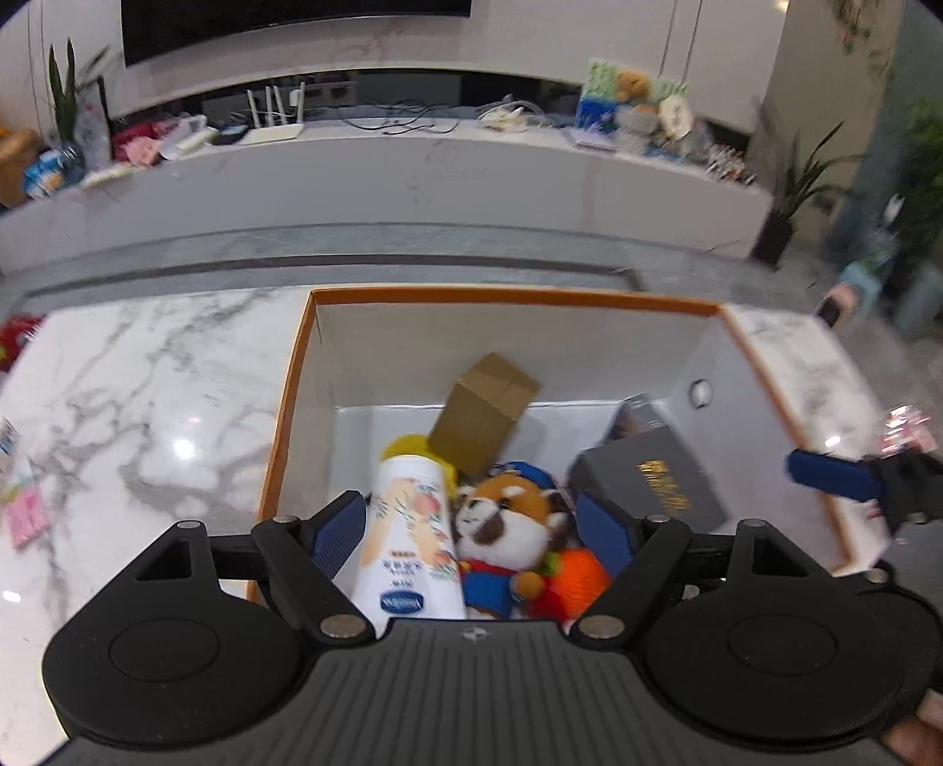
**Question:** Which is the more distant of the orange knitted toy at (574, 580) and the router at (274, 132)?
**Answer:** The router

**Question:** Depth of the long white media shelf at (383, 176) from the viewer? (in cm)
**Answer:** Approx. 122.8 cm

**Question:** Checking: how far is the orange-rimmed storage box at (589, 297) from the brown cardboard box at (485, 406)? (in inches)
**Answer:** Approx. 4.0 in

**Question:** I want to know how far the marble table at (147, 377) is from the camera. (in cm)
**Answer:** Approx. 33.9 cm

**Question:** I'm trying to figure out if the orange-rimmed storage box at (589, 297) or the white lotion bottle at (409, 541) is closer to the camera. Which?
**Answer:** The white lotion bottle

